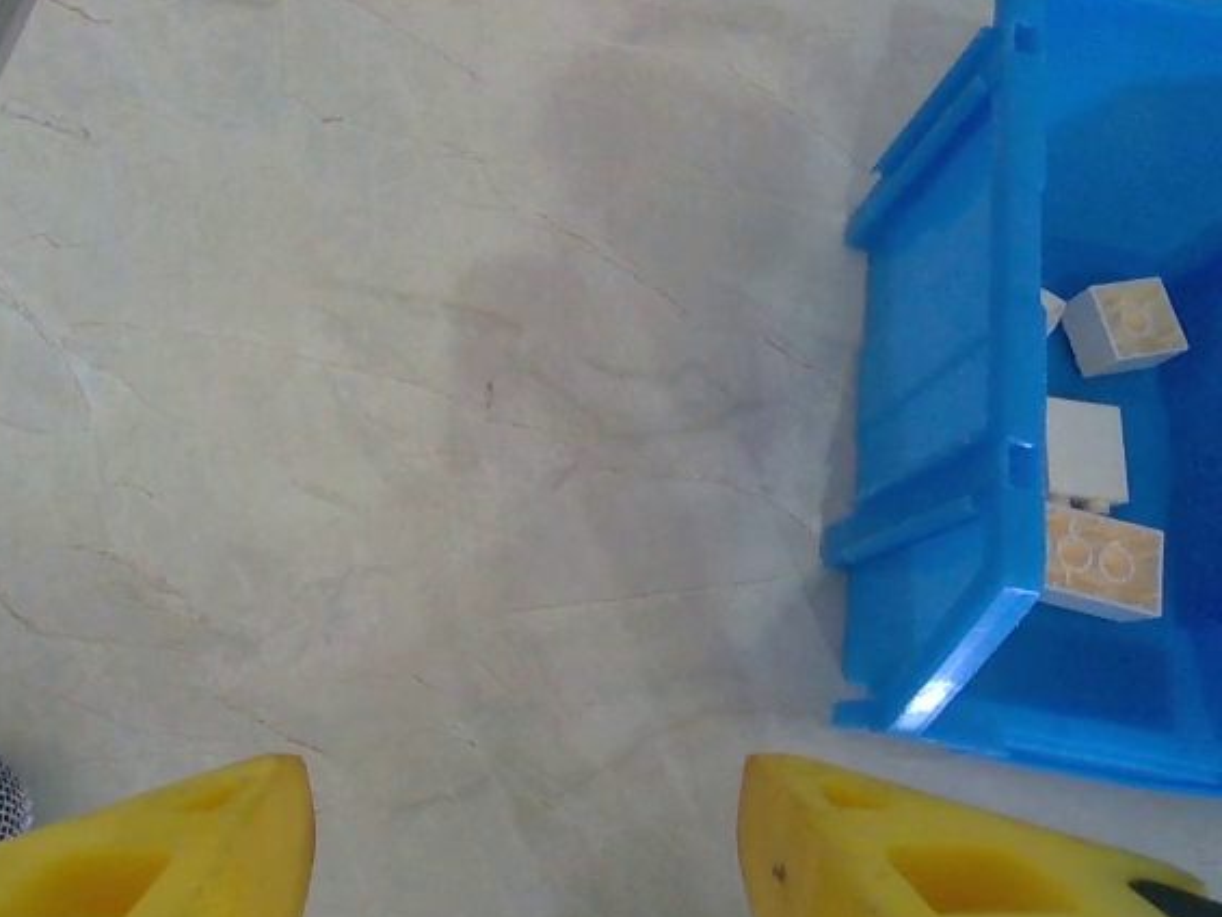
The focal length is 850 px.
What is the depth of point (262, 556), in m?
0.30
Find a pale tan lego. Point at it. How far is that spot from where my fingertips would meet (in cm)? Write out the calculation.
Where the fingertips would meet: at (524, 802), depth ≈ 9.3 cm
Pale tan lego: at (1104, 563), depth ≈ 29.8 cm
Forward = object depth - fingertip depth = 29.8 - 9.3 = 20.5 cm
Right of the fingertips ≈ 20.7 cm
Down from the fingertips ≈ -0.6 cm
Total distance = sqrt(forward^2 + right^2 + down^2) = sqrt(20.5^2 + 20.7^2 + (-0.6)^2) = 29.1 cm
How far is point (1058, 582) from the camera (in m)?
0.30
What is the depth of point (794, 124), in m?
0.37
